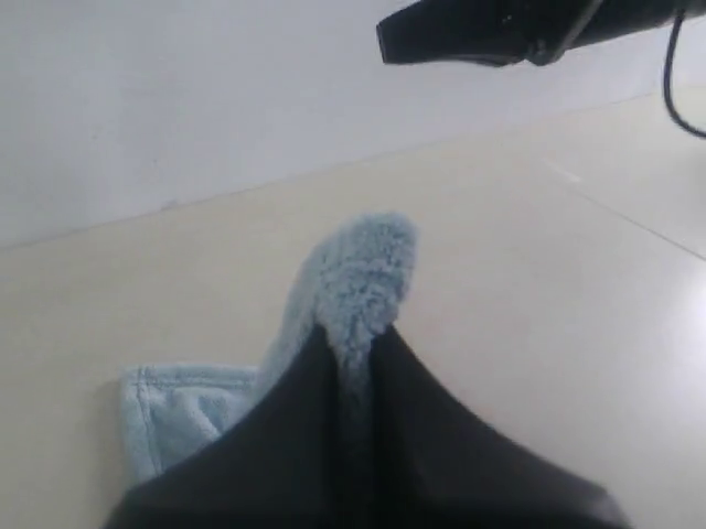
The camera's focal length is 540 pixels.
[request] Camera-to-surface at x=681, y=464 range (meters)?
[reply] 0.459 metres
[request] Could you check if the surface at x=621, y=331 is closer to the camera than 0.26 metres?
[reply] No
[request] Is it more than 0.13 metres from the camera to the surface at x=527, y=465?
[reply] No
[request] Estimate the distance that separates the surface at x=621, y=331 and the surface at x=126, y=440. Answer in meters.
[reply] 0.502 metres
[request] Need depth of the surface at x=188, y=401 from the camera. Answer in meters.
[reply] 0.444 metres
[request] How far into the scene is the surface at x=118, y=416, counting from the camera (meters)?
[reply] 0.431 metres
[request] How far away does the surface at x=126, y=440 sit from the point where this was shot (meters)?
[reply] 0.414 metres
